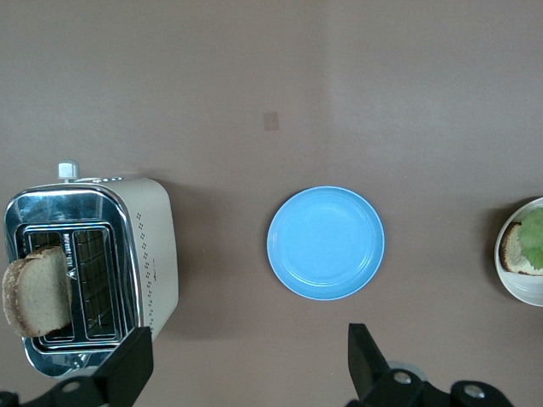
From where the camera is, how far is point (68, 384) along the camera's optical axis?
0.337ft

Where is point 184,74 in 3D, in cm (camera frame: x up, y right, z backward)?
(21.1, -14.3, -54.4)

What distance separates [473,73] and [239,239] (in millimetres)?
479

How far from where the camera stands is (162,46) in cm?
53.8

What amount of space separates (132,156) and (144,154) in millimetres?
21

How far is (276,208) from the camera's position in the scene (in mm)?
573

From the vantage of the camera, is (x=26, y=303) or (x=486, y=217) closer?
(x=26, y=303)

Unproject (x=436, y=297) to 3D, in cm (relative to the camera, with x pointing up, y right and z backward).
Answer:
(-17.0, 29.9, -59.3)

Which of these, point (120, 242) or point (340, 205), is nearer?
point (120, 242)

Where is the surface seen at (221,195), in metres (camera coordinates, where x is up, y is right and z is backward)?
(0.014, -0.085, -0.570)

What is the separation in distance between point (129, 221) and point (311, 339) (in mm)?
393

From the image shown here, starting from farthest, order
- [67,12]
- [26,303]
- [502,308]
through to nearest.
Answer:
1. [502,308]
2. [67,12]
3. [26,303]

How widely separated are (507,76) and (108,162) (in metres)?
0.682

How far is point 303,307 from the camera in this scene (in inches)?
23.46

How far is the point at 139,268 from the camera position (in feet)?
1.356

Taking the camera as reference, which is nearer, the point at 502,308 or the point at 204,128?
the point at 204,128

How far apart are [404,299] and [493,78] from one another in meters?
0.405

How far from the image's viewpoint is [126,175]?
1.855 feet

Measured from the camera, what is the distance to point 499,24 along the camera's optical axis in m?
0.532

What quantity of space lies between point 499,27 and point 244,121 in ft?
1.446

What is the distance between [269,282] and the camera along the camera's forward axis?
59.0 cm

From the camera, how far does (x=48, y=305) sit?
0.393 m

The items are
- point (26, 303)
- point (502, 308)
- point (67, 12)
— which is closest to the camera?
point (26, 303)
